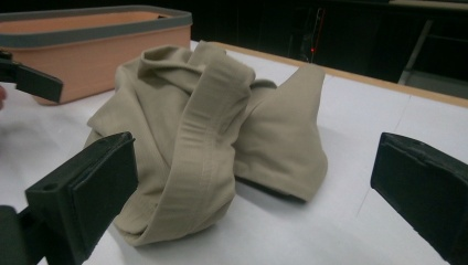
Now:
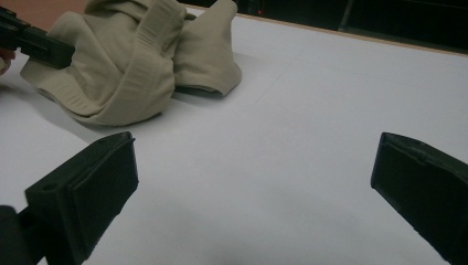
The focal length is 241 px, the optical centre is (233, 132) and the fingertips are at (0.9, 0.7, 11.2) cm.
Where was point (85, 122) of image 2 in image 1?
[135, 243]
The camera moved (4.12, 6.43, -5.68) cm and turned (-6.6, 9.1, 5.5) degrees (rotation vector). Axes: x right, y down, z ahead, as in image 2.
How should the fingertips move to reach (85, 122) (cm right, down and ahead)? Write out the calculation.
Same point in image 1: (135, 243)
Lens distortion: small
Without the rotation = (135, 243) rotated by (6.6, -9.1, -5.5) degrees = (104, 229)
Disparity in y = 229 - 122 = 107 px
Pixels from centre = 229 - 132 = 97 px
Depth = (focal length · move down - pixels from centre · move ahead) / disparity = (241 · 6.43 - 97 · (-5.68)) / 107 = (1549.63 - (-550.96)) / 107 = 2100.59 / 107 = 19.6 cm
Right of the camera ≈ -12.2 cm
Down from the camera ≈ -0.8 cm
From the fingertips = (right, down, depth) - fingertips = (-12.2, -0.8, 19.6) - (0.9, 0.7, 11.2) = (-13.1, -1.5, 8.4) cm
Between the fingers? no
